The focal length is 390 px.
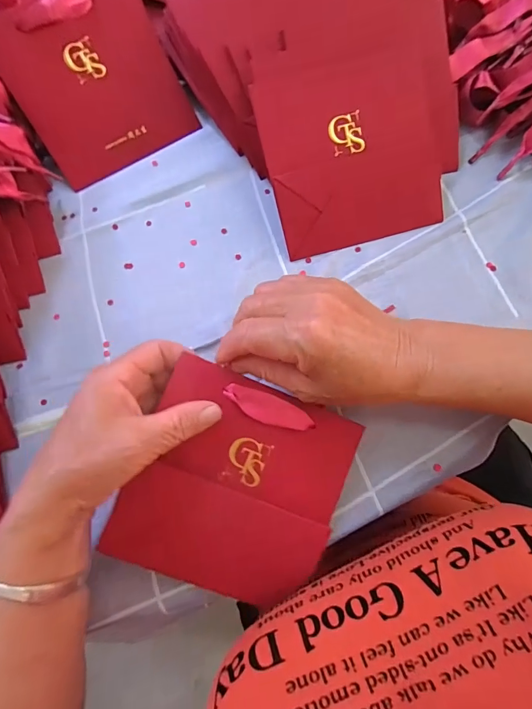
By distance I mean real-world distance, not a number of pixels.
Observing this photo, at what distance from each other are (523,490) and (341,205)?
426 millimetres

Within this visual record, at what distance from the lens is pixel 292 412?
267 mm

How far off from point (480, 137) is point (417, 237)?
12.5 cm

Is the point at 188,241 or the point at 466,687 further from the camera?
the point at 188,241

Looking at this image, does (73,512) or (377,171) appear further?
(377,171)

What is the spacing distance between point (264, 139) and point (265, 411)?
21.6cm

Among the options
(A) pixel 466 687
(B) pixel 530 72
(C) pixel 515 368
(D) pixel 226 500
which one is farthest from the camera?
(B) pixel 530 72

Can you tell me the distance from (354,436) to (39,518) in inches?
7.69

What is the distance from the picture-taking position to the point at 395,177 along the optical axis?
31.4 cm

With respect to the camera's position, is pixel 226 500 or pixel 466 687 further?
pixel 226 500

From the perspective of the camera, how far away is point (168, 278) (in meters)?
0.345

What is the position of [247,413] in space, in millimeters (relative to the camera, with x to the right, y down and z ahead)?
(-12, 38, 261)

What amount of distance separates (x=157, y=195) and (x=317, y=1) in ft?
0.722

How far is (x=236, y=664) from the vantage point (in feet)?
0.714

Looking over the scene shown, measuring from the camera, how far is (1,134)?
325 mm

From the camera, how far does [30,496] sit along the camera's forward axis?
22.0 cm

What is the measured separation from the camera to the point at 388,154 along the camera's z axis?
0.310m

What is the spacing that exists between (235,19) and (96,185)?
196 mm

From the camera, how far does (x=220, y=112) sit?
355mm

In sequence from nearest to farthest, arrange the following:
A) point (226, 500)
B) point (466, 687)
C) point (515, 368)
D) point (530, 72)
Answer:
point (466, 687), point (515, 368), point (226, 500), point (530, 72)

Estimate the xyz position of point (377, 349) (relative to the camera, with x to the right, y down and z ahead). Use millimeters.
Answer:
(65, -3, 223)

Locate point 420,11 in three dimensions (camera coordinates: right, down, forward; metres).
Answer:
(0.131, -0.289, 0.309)

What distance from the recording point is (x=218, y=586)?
268mm
